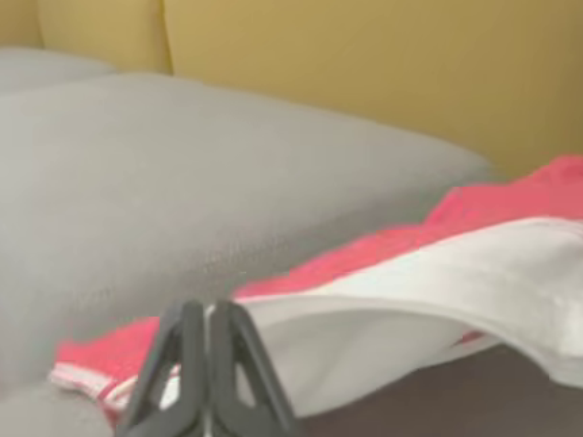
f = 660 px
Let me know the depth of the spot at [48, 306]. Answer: 55.9 cm
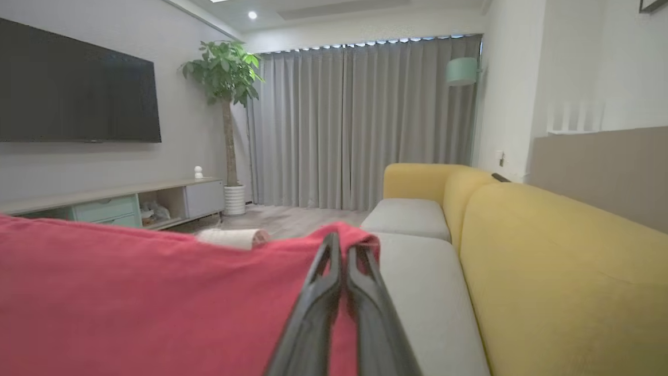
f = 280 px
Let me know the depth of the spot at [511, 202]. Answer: 85.4 cm
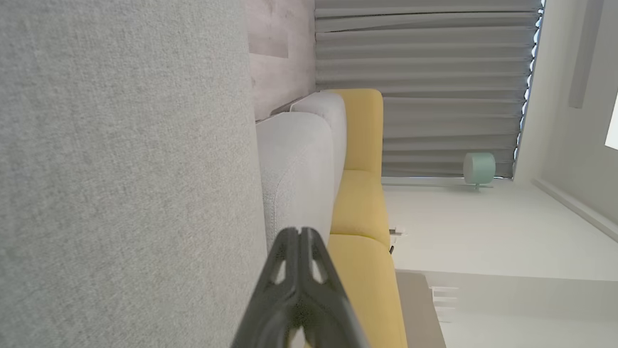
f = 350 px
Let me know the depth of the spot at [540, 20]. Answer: 320.0 cm
